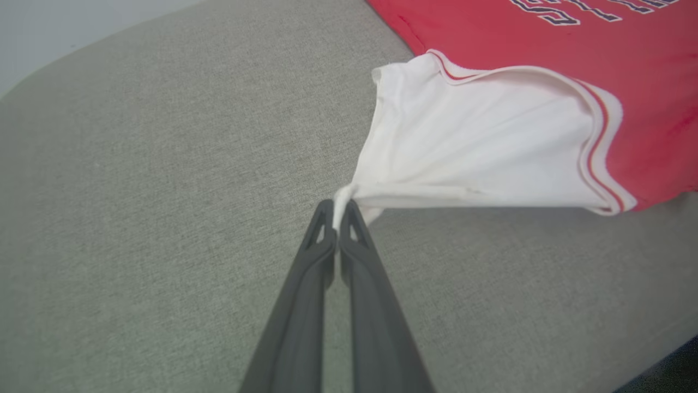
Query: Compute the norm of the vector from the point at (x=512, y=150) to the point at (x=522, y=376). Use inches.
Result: About 4.5 in.
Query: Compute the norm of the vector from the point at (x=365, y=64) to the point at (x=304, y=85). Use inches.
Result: About 2.0 in.
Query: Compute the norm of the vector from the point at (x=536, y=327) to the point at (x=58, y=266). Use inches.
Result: About 11.2 in.
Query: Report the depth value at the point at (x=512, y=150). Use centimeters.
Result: About 14.7 cm.
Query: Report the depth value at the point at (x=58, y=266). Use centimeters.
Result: About 16.0 cm.
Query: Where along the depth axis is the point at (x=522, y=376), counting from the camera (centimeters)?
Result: About 12.0 cm.
